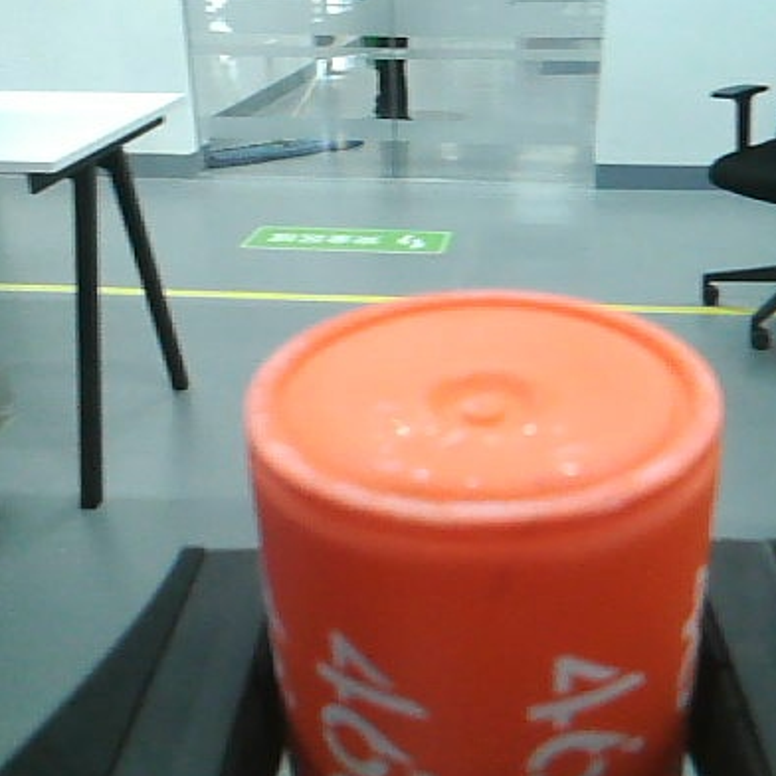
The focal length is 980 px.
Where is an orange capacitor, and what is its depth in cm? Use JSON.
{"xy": [482, 491], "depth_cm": 7.4}
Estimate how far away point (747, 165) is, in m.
2.642
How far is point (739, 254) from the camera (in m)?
3.431
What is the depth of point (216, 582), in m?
0.097
